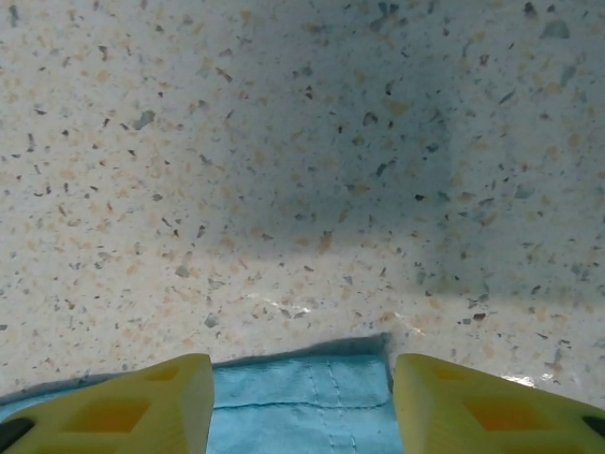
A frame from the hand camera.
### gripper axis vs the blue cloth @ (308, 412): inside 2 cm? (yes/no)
no

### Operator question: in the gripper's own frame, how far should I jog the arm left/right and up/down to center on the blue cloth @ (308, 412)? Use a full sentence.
The gripper should go 0.2 cm to the right and 3.4 cm down.

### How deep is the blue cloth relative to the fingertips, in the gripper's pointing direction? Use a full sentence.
The approach depth from the fingertips to the blue cloth is about 1.7 cm.

